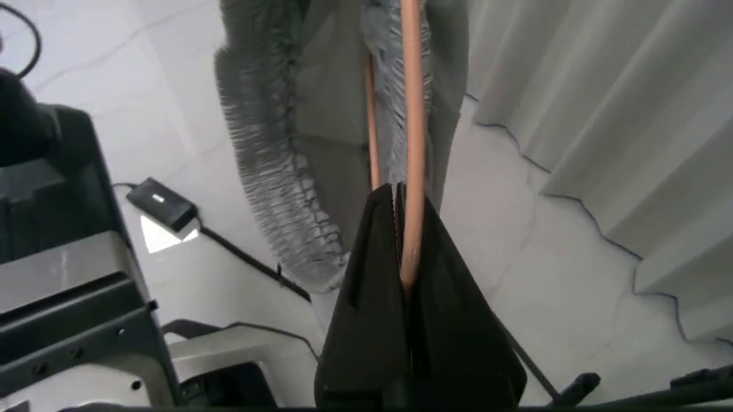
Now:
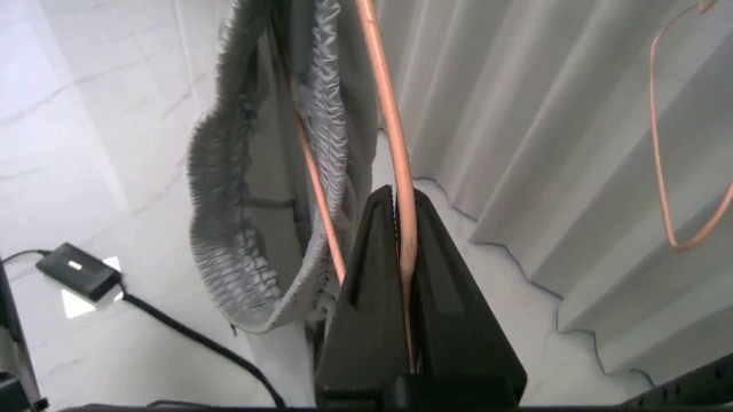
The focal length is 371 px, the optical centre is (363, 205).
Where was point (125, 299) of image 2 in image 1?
[202, 232]
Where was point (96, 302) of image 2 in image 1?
[177, 233]
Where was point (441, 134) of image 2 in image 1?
[517, 76]
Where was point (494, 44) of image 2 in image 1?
out of view
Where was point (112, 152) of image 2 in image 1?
[185, 94]
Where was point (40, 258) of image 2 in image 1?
[129, 190]
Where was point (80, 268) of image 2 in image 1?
[163, 201]
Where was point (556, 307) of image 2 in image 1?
[633, 267]
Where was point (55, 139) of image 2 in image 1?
[134, 80]
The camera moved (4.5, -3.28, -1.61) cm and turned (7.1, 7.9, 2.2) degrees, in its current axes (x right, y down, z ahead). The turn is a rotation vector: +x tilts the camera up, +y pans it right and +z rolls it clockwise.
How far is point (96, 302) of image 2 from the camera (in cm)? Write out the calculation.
Same point in image 1: (177, 233)
Lens distortion: small
With the camera's turn undone = (177, 233) rotated by (-7.1, -7.9, -2.2) degrees = (105, 293)
Shift in x = 105 − 96 = 9 px, too small to triangulate
Depth ≈ 103.9 cm
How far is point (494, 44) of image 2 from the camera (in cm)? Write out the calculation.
Same point in image 1: out of view, so can't triangulate
Depth ≈ 117.1 cm
